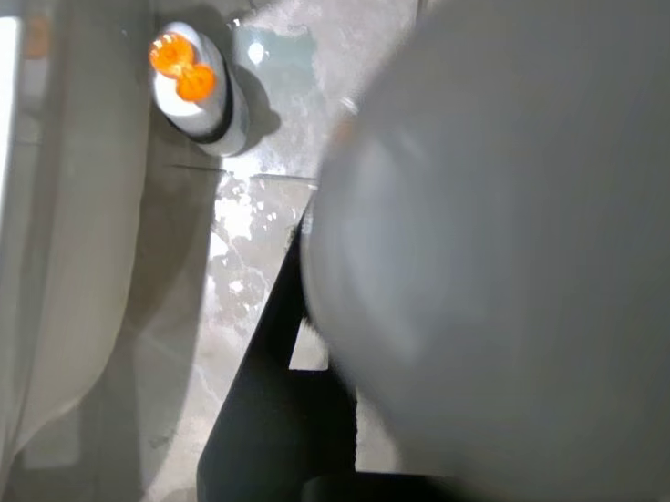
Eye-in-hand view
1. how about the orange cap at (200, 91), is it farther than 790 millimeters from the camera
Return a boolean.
false
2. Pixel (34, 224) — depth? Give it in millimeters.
310 millimeters
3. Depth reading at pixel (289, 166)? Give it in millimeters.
700 millimeters
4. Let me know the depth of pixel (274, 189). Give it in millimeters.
700 millimeters
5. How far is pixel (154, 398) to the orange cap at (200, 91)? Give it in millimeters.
422 millimeters
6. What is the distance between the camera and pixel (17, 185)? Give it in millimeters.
289 millimeters
